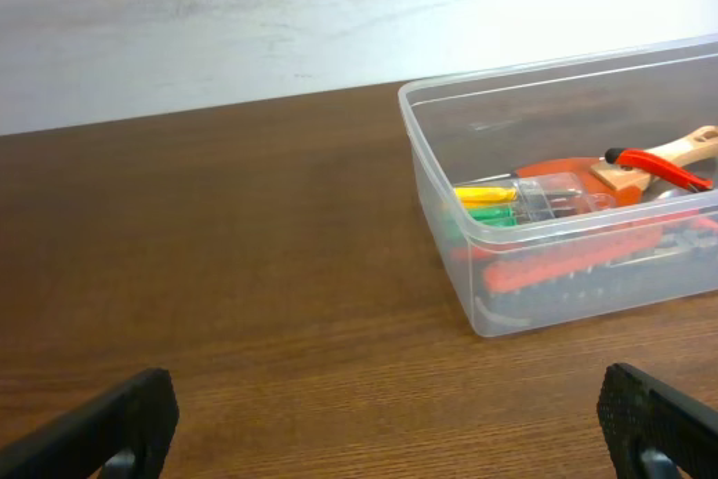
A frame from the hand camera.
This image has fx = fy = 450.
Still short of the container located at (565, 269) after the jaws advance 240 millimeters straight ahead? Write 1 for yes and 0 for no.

0

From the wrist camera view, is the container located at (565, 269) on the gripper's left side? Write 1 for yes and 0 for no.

0

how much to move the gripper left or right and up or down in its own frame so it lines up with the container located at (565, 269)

right: 92 millimeters and down: 49 millimeters

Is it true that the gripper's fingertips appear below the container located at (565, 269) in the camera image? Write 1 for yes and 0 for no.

1

